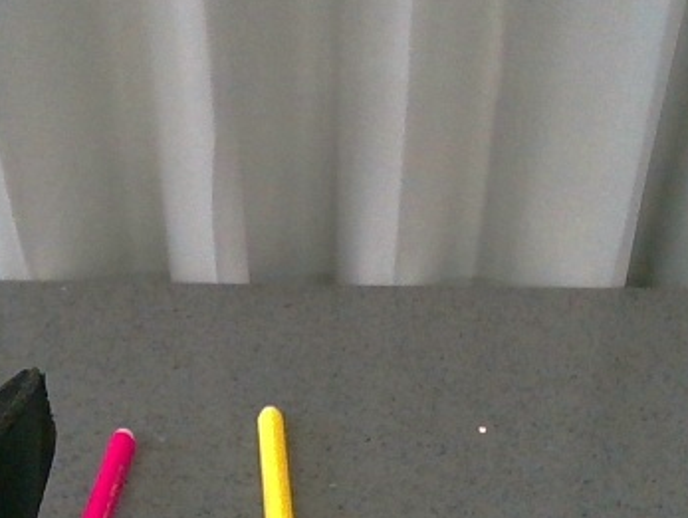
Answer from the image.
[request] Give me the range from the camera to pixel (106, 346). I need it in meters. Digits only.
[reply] 0.572
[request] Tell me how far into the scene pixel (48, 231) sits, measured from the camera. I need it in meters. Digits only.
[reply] 0.629
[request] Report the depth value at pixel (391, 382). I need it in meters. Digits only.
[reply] 0.550
